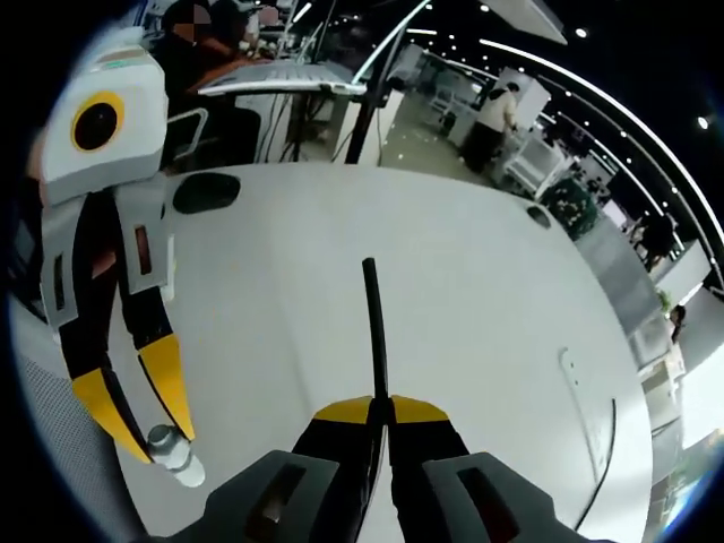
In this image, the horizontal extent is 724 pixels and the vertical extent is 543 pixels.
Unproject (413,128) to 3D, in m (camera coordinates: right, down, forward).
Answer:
(0.618, -2.361, 3.123)

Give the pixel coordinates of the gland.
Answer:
(175, 449)

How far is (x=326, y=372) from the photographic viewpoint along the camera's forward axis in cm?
19.0

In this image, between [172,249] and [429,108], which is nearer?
[172,249]

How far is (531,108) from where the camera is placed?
115.30 inches

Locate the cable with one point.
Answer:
(375, 322)

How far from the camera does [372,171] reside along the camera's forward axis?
0.414 metres

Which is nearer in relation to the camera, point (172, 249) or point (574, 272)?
point (172, 249)

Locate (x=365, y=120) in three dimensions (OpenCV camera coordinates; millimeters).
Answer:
(-17, -362, 452)

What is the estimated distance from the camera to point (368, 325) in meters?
0.229

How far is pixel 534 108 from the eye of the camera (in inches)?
115.09

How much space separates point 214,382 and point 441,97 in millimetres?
4733

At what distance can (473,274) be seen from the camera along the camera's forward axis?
0.330 metres

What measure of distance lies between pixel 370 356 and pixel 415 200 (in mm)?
288

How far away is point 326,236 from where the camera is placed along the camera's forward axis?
280mm

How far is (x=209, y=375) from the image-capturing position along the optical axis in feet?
0.499

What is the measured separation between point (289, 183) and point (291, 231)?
0.342 ft

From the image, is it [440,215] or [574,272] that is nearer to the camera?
[440,215]

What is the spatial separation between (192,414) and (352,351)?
6.10 inches
